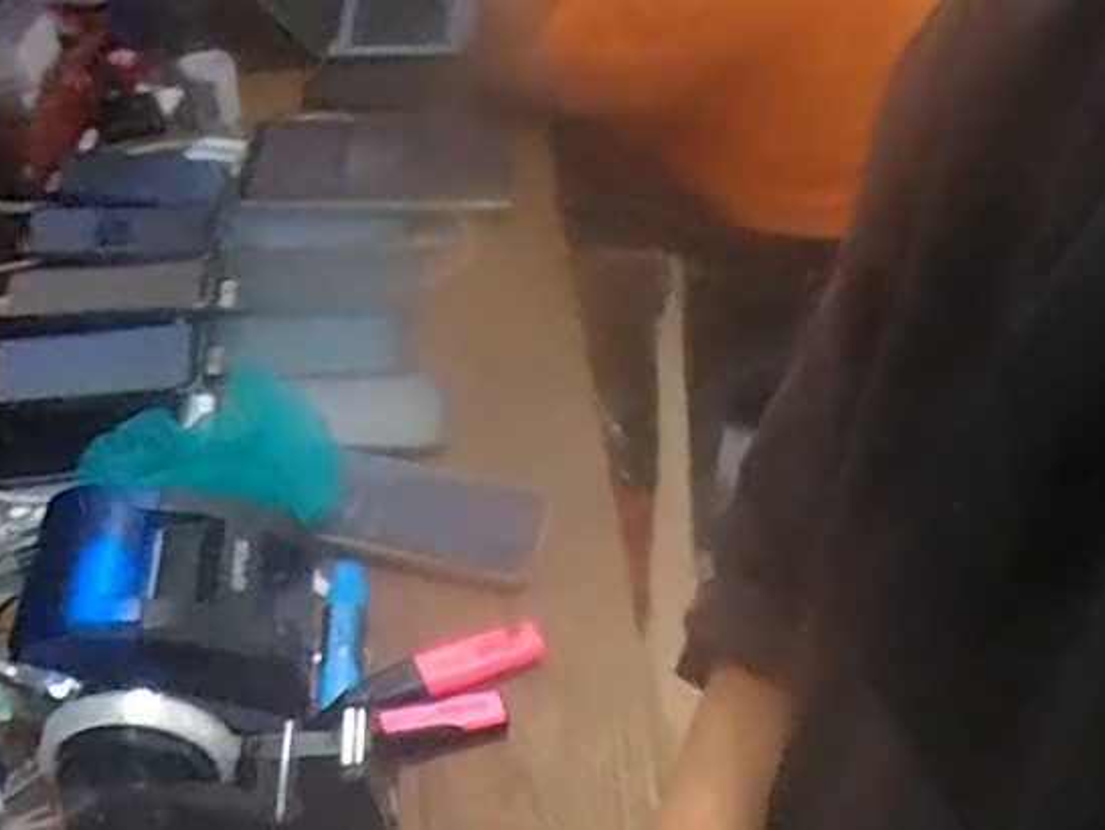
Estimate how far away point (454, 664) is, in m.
0.639
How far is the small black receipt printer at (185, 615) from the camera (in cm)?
63.8
